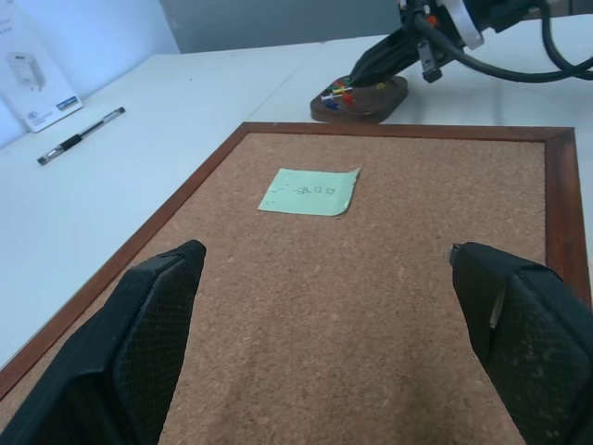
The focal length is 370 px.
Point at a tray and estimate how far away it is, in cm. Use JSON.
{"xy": [370, 101], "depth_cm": 36.4}
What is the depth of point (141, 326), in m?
0.07
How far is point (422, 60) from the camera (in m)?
0.30
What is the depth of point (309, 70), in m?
0.51
